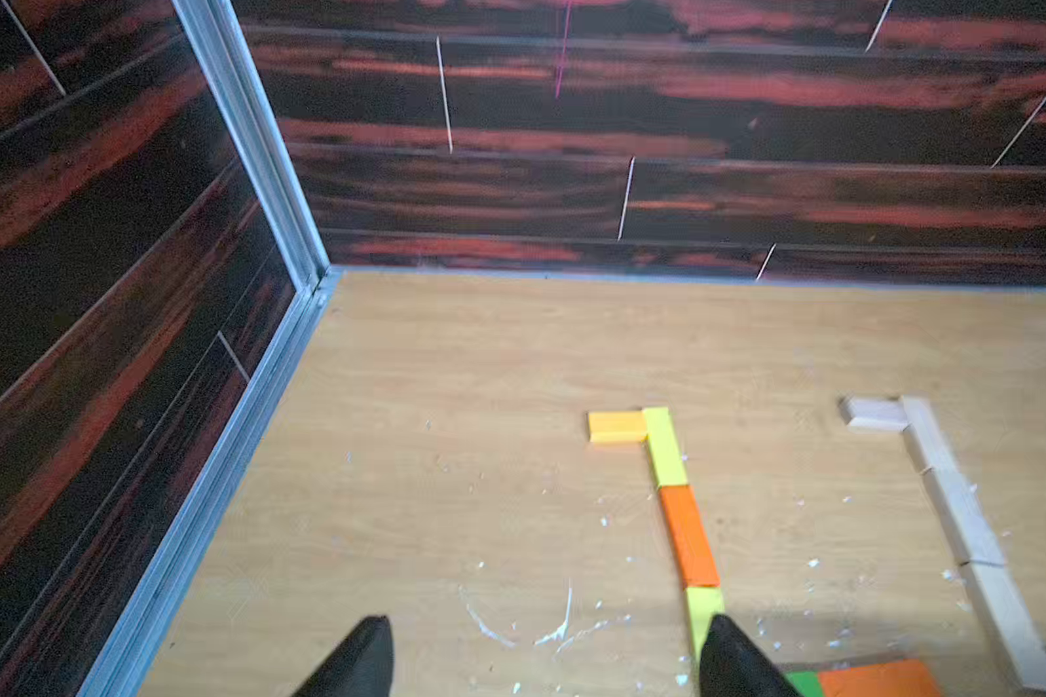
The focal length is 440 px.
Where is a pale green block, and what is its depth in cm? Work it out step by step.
Pixel: (662, 439)
Opposite edges: (655, 408), (673, 485)
Size in pixels = √((673 - 655)² + (485 - 408)²) = 79 px
Real size ≈ 8.2 cm
Depth = focal length · real size / size in pixels = 440 · 8.2 / 79 = 45.7 cm
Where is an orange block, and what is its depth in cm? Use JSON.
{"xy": [697, 565], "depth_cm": 37.7}
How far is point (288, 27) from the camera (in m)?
0.437
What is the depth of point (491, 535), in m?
0.401
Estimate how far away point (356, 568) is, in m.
0.381
